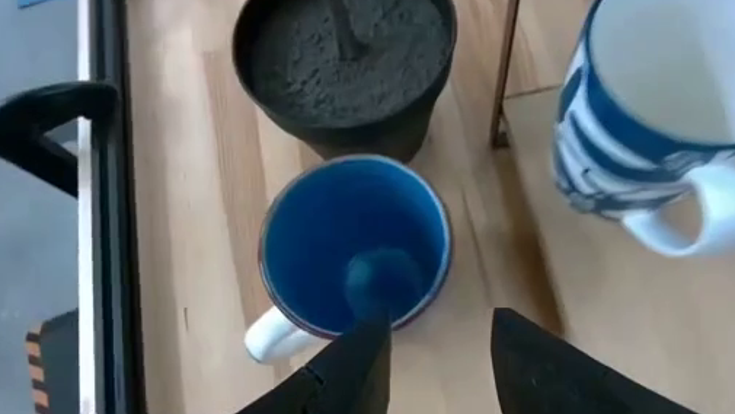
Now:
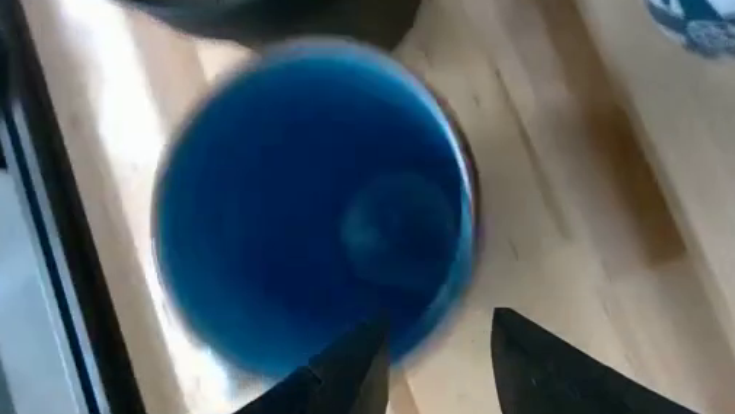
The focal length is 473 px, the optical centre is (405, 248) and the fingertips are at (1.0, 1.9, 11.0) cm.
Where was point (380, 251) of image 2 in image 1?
[366, 291]
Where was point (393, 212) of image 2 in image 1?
[382, 270]
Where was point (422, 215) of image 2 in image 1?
[401, 275]
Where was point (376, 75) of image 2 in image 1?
[411, 182]
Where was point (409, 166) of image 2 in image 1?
[401, 242]
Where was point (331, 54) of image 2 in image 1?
[393, 170]
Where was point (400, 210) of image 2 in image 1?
[387, 270]
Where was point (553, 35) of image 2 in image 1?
[502, 185]
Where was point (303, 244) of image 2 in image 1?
[324, 277]
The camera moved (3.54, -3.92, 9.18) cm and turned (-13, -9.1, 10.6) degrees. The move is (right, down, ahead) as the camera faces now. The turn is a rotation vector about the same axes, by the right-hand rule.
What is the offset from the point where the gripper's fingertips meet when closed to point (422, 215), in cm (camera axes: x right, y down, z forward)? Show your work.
Same point in image 1: (401, 275)
Lens distortion: small
Without the rotation = (401, 275) rotated by (13, 9.1, -10.6) degrees = (472, 160)
Shift in y = 160 - 215 = -55 px
Pixels from centre = 160 - 248 = -88 px
Depth = (focal length × move down - pixels from centre × move ahead) / shift = (473 × (-3.92) - (-88) × 9.18) / (-55) = (-1854.16 - (-807.84)) / (-55) = -1046.32 / (-55) = 19.0 cm
Right of the camera = (x - centre x) × depth / focal length = (422 - 405) × 19.0 / 473 = 0.7 cm
Down from the camera = (y - centre y) × depth / focal length = (215 - 248) × 19.0 / 473 = -1.3 cm
Offset = (right, down, depth) - fingertips = (0.7, -1.3, 19.0) - (1.0, 1.9, 11.0) = (-0.3, -3.2, 8.0) cm
Between the fingers? no
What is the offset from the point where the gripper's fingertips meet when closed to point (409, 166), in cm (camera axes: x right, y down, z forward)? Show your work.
Same point in image 1: (401, 242)
Lens distortion: small
Without the rotation = (401, 242) rotated by (13, 9.1, -10.6) degrees = (466, 126)
Shift in x = 466 - 409 = 57 px
Pixels from centre = 466 - 405 = 61 px
Depth = (focal length × move right - pixels from centre × move ahead) / shift = (473 × 3.54 - 61 × 9.18) / 57 = (1674.42 - 559.98) / 57 = 1114.44 / 57 = 19.6 cm
Right of the camera = (x - centre x) × depth / focal length = (409 - 405) × 19.6 / 473 = 0.2 cm
Down from the camera = (y - centre y) × depth / focal length = (166 - 248) × 19.6 / 473 = -3.4 cm
Offset = (right, down, depth) - fingertips = (0.2, -3.4, 19.6) - (1.0, 1.9, 11.0) = (-0.8, -5.3, 8.6) cm
Between the fingers? no
